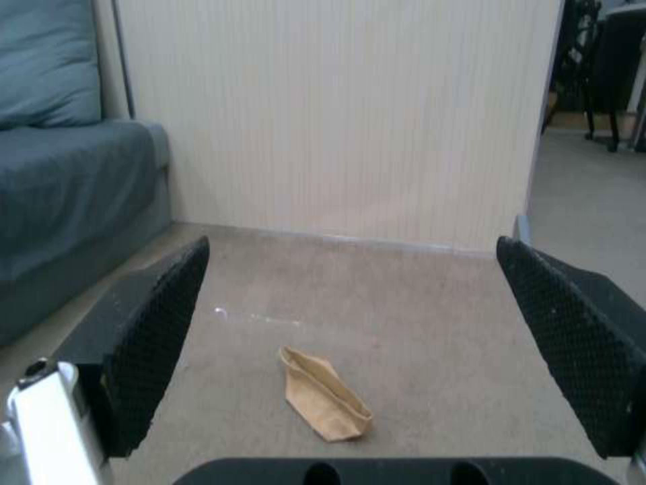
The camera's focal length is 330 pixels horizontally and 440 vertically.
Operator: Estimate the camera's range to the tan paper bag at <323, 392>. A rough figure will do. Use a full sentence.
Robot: In this image, the depth of the tan paper bag at <323, 392> is roughly 59 centimetres.
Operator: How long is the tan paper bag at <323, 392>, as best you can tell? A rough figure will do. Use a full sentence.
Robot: The maximum extent of the tan paper bag at <323, 392> is roughly 21 centimetres.
